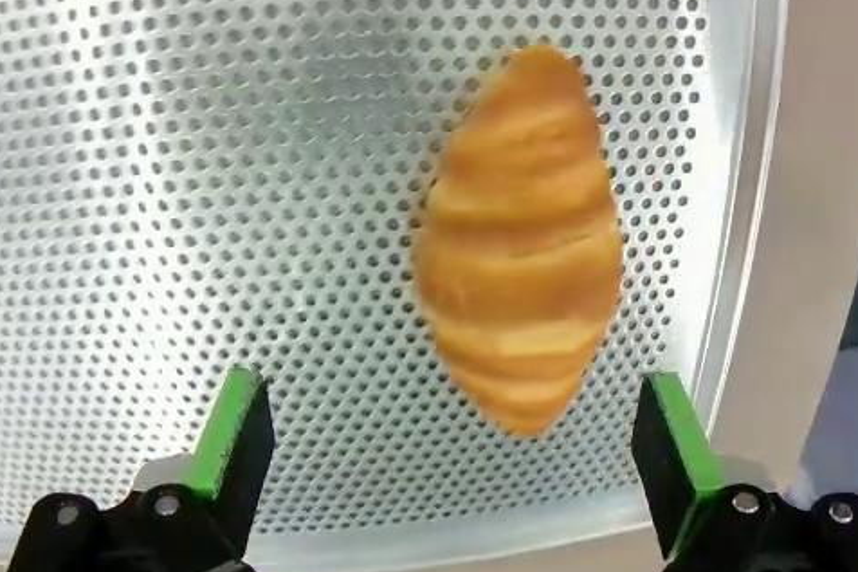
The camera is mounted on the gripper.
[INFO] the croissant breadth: 7 centimetres
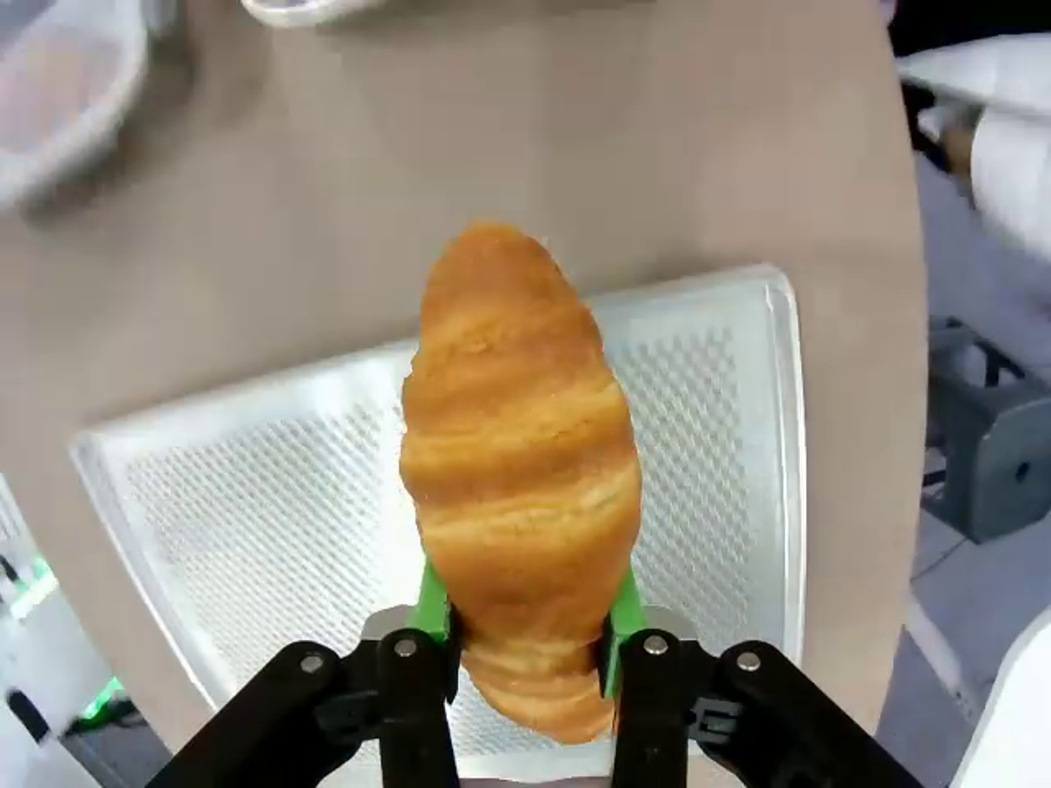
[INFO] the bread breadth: 5 centimetres
